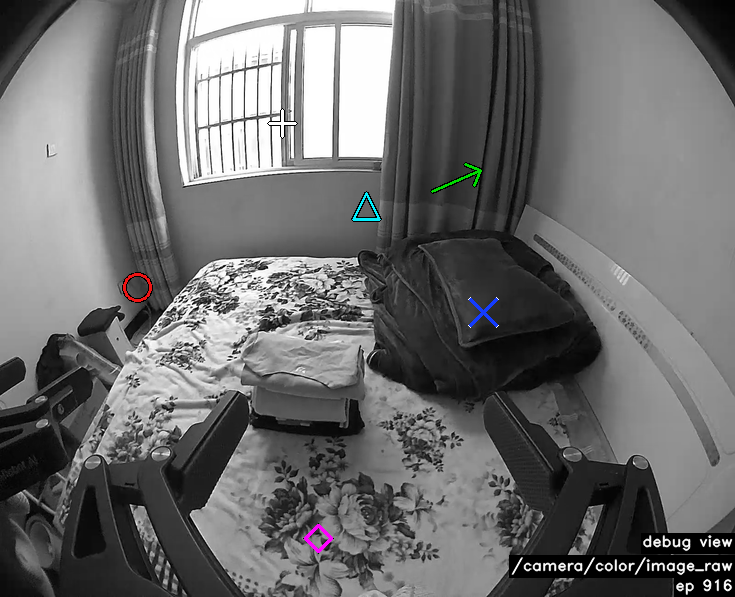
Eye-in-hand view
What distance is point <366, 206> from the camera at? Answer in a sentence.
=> Point <366, 206> sits about 2.38 m away.
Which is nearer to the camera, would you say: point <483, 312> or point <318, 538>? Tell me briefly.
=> Going with point <318, 538>.
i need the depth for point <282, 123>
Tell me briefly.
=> Depth: 2.14 m.
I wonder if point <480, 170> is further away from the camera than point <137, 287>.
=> no
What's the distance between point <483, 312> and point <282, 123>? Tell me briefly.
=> Straight line: 2.49 m.
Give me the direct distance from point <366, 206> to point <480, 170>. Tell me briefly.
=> Somewhere around 1.04 m.
